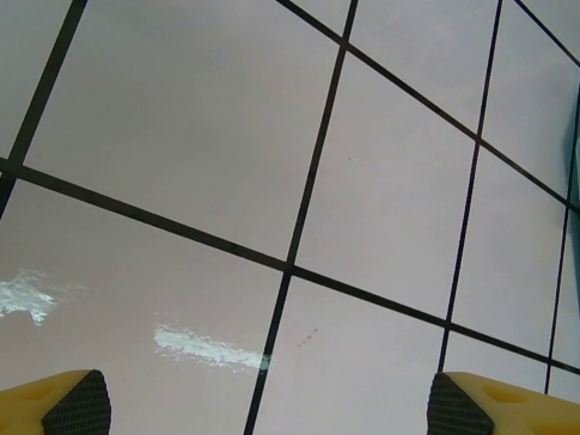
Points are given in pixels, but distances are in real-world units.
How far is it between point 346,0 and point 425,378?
0.571 ft

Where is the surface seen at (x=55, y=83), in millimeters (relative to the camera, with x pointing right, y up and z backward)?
(-69, 40, -136)

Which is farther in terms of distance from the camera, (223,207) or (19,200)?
(223,207)

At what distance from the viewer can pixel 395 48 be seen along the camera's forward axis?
0.22 meters

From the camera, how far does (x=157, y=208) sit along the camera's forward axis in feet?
0.50

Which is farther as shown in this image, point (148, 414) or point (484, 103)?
point (484, 103)

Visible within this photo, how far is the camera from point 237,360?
16.5 centimetres

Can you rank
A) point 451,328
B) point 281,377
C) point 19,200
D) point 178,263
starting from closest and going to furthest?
point 19,200, point 178,263, point 281,377, point 451,328

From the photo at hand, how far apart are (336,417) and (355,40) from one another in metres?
0.16

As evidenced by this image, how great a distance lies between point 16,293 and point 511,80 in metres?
0.28

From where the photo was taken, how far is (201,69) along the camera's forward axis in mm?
164

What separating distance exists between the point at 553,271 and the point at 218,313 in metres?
0.23

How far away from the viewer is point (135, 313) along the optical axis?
14.5 cm

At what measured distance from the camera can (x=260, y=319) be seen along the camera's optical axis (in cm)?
17.2

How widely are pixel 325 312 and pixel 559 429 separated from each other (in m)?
0.12

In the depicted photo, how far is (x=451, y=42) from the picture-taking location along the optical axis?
0.25 meters

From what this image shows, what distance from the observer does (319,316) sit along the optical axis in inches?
7.41

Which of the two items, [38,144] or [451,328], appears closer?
[38,144]

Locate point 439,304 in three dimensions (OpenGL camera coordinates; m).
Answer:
(0.072, -0.042, -0.232)

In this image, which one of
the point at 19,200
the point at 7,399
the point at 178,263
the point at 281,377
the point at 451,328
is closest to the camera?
the point at 7,399

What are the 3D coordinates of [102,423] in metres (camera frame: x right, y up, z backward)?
(-0.037, -0.040, -0.090)

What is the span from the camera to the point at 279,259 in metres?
0.18

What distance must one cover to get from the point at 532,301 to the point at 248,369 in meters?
0.19
